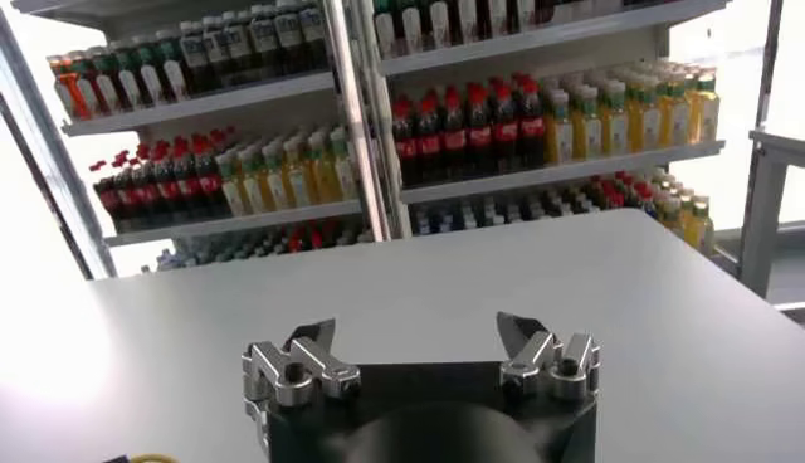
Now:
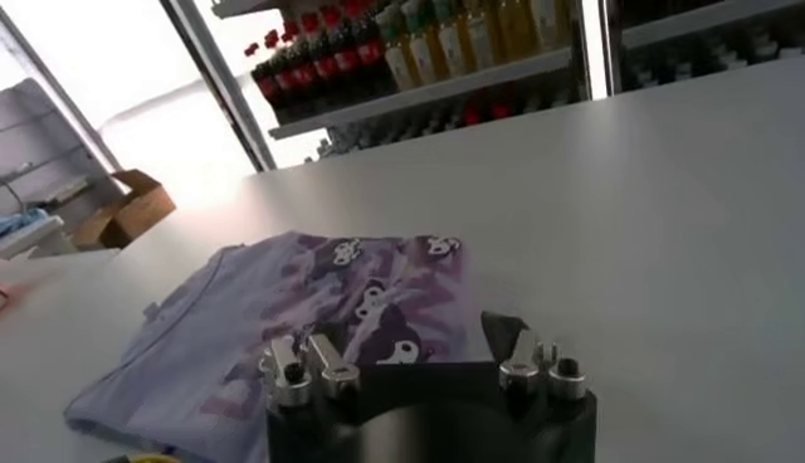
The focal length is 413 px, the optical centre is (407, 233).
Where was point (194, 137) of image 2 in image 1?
[17, 232]
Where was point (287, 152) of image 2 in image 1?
[129, 255]
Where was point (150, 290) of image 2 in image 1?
out of view
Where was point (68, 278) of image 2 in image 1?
out of view
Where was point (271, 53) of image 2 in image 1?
[117, 171]
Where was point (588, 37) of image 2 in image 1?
[368, 196]
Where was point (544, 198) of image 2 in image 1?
[258, 314]
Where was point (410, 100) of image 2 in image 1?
[244, 224]
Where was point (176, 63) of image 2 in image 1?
[12, 157]
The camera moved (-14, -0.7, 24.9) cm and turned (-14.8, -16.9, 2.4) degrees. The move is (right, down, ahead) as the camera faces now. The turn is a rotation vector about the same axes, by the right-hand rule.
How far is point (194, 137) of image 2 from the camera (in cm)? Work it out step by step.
Same point in image 1: (17, 232)
Lens distortion: small
Corrected for the turn = (17, 232) rotated by (14.8, 16.9, -2.4) degrees = (193, 145)
Shift in y = 145 - 137 = 8 px, too small to triangulate
Estimated depth ≈ 227.9 cm
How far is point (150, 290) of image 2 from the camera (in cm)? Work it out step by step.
Same point in image 1: out of view, so can't triangulate
Estimated depth ≈ 46.8 cm
